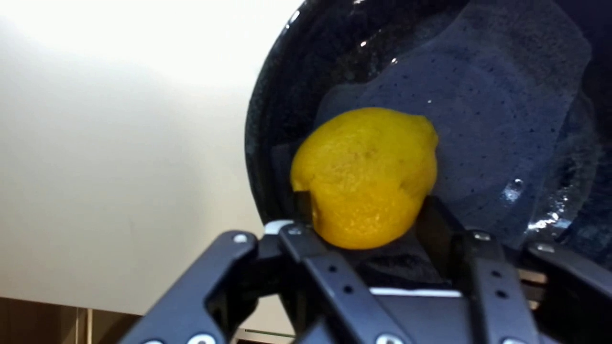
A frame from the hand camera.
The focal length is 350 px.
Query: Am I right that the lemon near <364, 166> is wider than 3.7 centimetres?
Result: Yes
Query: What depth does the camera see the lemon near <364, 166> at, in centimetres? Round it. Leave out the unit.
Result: 15
